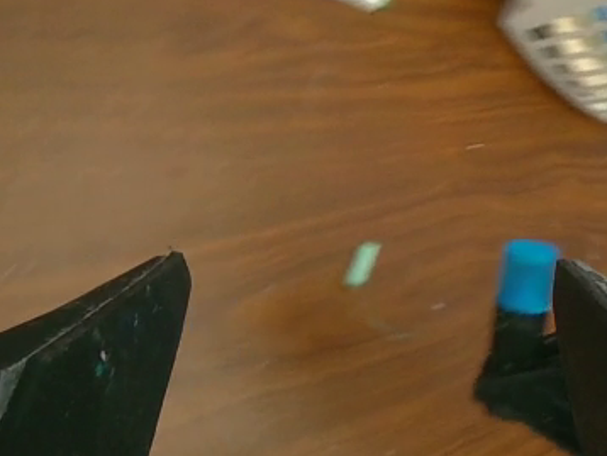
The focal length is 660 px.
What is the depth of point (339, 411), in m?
0.446
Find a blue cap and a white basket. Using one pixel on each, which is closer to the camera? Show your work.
Blue cap: pixel (531, 260), depth ≈ 31.7 cm
White basket: pixel (590, 17), depth ≈ 54.7 cm
Comparison: 31.7 < 54.7
Closer to the camera: blue cap
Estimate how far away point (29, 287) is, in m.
0.341
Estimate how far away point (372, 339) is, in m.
0.471
